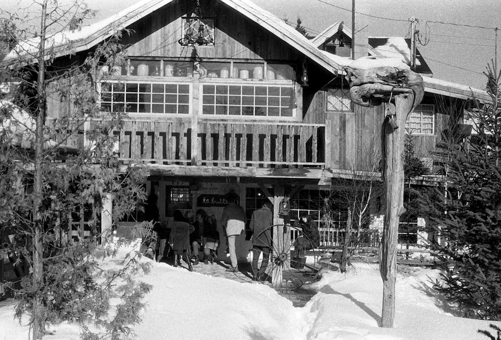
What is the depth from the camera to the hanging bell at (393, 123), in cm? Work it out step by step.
Edges: (389, 115), (395, 130)
Real size across the view: about 22.1 cm
Size in pixels = sqrt((395 - 389)^2 + (130 - 115)^2) = 16 px
Focal length: about 630 px
Depth = focal length * real size / size in pixels = 630 * 22.1 / 16 = 870.2 cm
